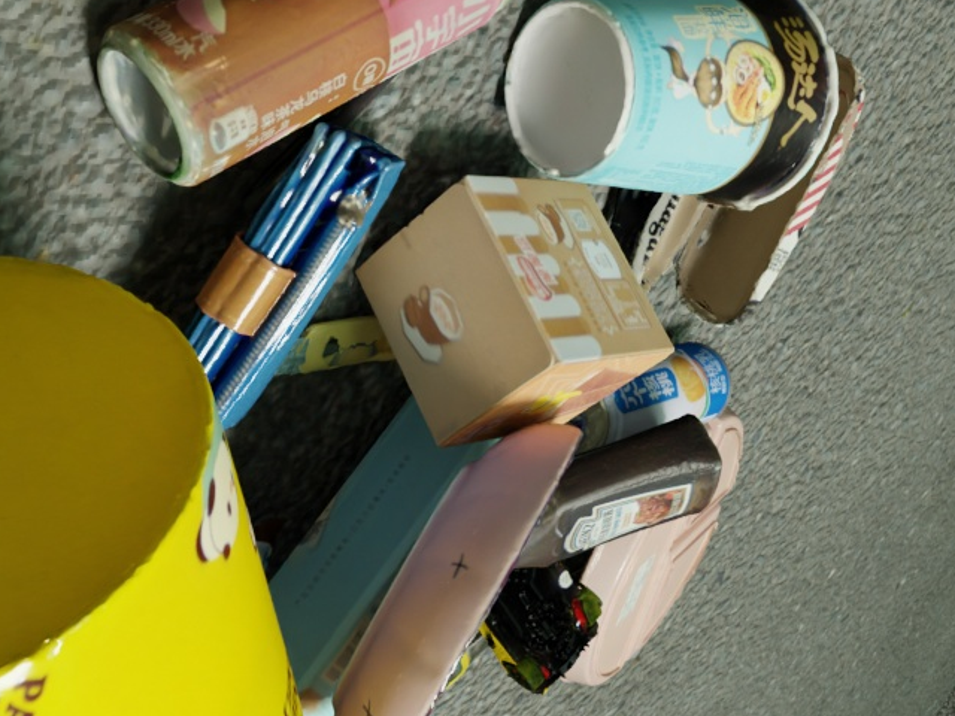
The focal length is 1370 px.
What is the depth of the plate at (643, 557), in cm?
96.4
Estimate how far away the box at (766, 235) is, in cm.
74.4
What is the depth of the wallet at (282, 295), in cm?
52.9
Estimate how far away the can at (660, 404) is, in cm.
82.8
